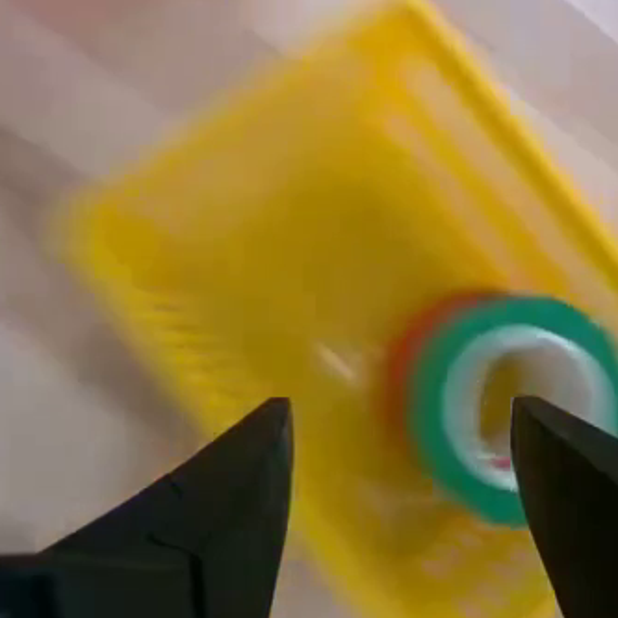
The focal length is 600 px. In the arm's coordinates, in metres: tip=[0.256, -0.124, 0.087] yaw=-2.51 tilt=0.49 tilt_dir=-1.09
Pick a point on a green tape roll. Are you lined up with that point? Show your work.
Green tape roll: pixel (431, 411)
Going straight down, the gripper lands at: (365, 414)
Offset right in the picture ≈ 0.015 m
Offset up in the picture ≈ 0.002 m
Picture right, in the arm's axes = (cos(yaw), sin(yaw)) = (cos(-2.51), sin(-2.51)) = (-0.807, -0.590)
Picture up, in the arm's axes = (-sin(yaw), cos(yaw)) = (0.590, -0.807)
Move = offset right · picture right + offset up · picture up = 0.015 · (-0.807, -0.590) + 0.002 · (0.590, -0.807) = (-0.011, -0.010) m
Goal = tip + move = (0.256, -0.124) + (-0.011, -0.010) = (0.245, -0.134) m
Length of the move = √((-0.011)² + (-0.010)²) = 0.015 m
Lined up (within 0.02 m)? 0.015 < 0.02, so yes
